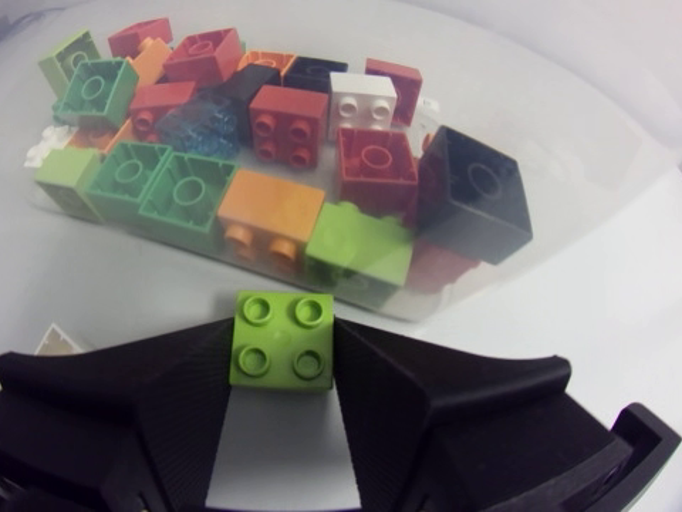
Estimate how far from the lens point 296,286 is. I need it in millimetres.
roughly 124 millimetres
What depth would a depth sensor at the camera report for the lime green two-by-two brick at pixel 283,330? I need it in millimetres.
roughly 96 millimetres
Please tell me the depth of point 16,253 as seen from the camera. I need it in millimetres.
roughly 106 millimetres
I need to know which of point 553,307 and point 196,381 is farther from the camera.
point 553,307
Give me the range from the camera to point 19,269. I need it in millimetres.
roughly 103 millimetres
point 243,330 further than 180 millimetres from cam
no
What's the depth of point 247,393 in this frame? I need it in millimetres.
roughly 103 millimetres
